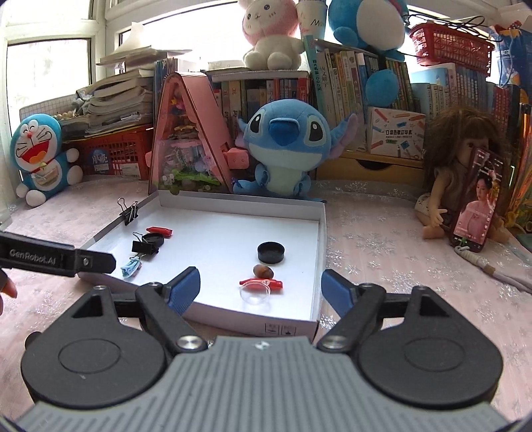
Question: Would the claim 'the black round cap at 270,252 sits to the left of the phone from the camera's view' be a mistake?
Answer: no

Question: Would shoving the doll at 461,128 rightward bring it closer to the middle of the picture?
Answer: no

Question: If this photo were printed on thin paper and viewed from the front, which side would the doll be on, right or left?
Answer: right

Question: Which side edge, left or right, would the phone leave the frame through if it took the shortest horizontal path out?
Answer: right

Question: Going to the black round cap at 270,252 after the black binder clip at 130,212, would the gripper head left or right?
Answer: right

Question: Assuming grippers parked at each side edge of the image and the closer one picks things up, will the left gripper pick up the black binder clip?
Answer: yes

